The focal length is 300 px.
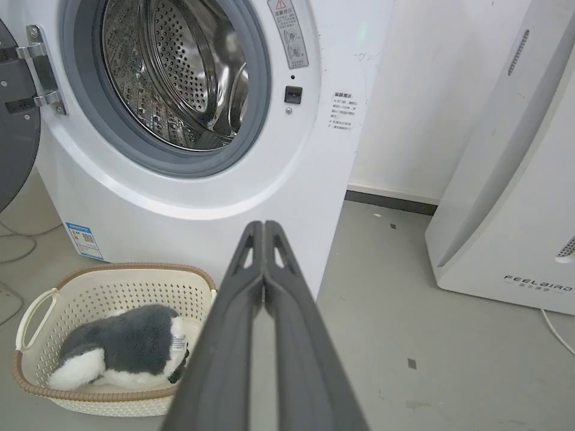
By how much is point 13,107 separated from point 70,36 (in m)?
0.14

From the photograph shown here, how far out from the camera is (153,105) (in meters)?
0.64

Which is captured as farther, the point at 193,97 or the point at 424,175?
the point at 424,175

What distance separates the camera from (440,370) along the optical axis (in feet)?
2.02

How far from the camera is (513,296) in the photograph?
729 mm

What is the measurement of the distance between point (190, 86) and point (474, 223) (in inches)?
30.00

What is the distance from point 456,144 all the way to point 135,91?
84.5 centimetres

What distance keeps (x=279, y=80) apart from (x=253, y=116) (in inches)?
2.40

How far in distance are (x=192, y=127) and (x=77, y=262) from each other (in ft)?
1.57

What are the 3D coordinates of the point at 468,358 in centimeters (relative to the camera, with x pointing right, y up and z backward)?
(37.7, -30.0, -64.0)

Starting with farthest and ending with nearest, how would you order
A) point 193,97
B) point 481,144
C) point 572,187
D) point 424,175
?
point 424,175 → point 193,97 → point 481,144 → point 572,187

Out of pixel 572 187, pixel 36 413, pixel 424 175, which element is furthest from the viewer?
pixel 424 175

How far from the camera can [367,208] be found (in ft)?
3.41

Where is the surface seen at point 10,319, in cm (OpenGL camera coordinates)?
(-61.1, -23.2, -57.8)

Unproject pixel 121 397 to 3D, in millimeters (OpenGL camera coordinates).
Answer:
(-225, -249, -377)

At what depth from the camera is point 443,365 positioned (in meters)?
0.62

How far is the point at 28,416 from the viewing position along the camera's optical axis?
0.45m

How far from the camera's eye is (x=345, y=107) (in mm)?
376

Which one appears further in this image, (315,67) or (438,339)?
(438,339)

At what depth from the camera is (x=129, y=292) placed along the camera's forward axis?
0.57m

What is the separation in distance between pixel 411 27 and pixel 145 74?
634 millimetres

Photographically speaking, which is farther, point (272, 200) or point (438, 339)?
point (438, 339)

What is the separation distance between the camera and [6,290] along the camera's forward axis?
63.2cm
